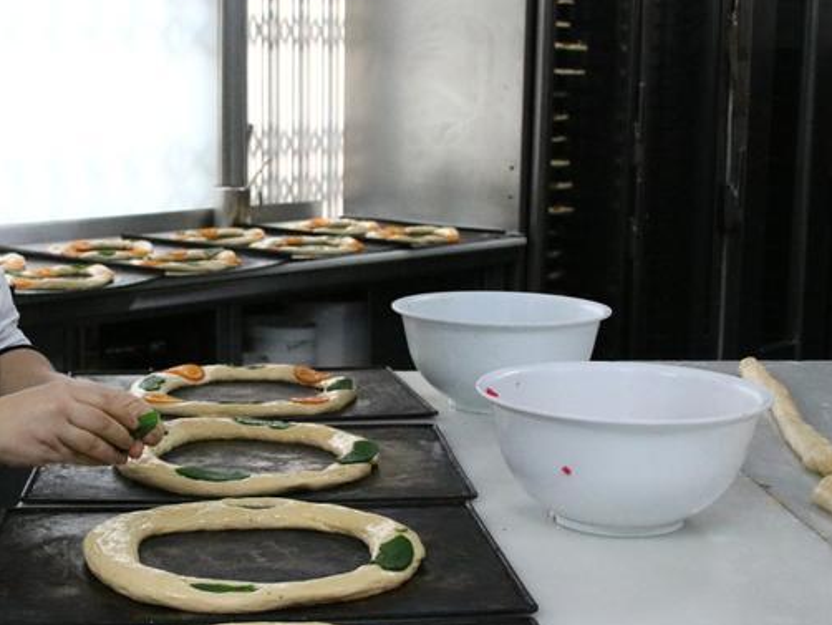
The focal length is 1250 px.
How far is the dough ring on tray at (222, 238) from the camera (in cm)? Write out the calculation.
Edges: (178, 238), (266, 236)
Physical span ~ 30.3 cm
Span in the image = sqrt((266 - 178)**2 + (238 - 236)**2) = 88 px
Distance = focal length * physical span / span in the image = 1250 * 30.3 / 88 = 430.4 cm
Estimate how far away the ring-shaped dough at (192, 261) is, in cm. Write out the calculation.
Edges: (132, 261), (241, 261)
Physical span ~ 32.1 cm
Span in the image = 241 - 132 = 109 px
Distance = focal length * physical span / span in the image = 1250 * 32.1 / 109 = 368.1 cm
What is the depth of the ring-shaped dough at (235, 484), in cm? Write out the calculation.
Edges: (117, 466), (375, 466)
Physical span ~ 35.7 cm
Span in the image = 375 - 117 = 258 px
Distance = focal length * physical span / span in the image = 1250 * 35.7 / 258 = 173.0 cm
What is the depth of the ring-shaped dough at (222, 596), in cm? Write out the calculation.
Edges: (82, 555), (425, 555)
Physical span ~ 38.3 cm
Span in the image = 425 - 82 = 343 px
Distance = focal length * physical span / span in the image = 1250 * 38.3 / 343 = 139.6 cm
